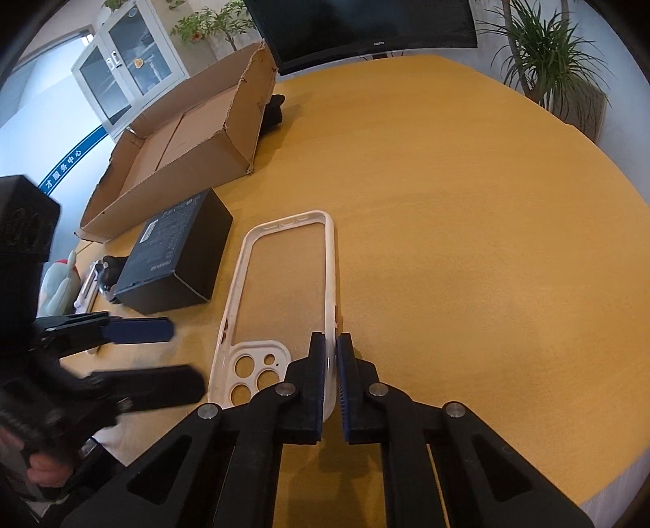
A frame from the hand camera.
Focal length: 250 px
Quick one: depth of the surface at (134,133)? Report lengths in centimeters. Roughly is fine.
Estimated at 48 centimeters.
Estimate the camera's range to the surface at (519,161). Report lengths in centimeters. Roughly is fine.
That's 19 centimeters.
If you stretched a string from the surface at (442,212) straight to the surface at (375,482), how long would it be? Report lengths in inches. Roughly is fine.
Straight line: 8 inches.
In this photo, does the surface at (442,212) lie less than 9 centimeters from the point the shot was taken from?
no
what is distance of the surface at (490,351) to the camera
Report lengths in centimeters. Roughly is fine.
Its depth is about 12 centimeters.
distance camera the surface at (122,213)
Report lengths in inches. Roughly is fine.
Close to 13 inches.
